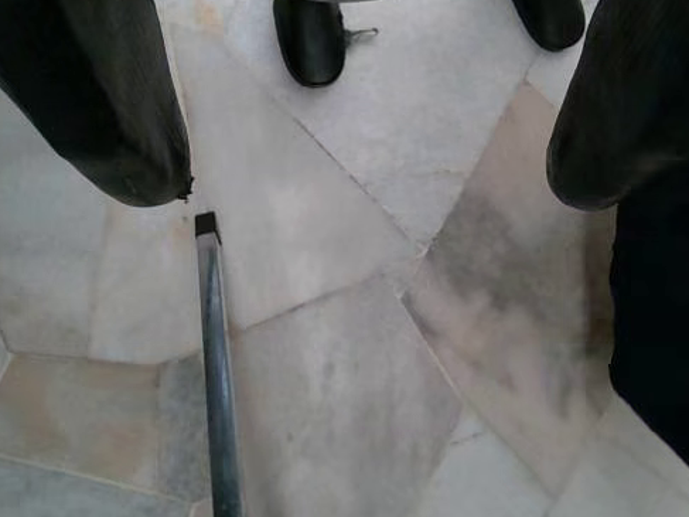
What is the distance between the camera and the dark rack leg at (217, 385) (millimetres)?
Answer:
427 millimetres
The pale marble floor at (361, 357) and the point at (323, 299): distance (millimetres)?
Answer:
81 millimetres
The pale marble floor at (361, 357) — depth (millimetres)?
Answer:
644 millimetres
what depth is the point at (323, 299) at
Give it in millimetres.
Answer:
630 millimetres
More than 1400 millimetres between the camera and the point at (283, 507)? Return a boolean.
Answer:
false
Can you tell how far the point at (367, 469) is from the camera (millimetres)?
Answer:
662 millimetres
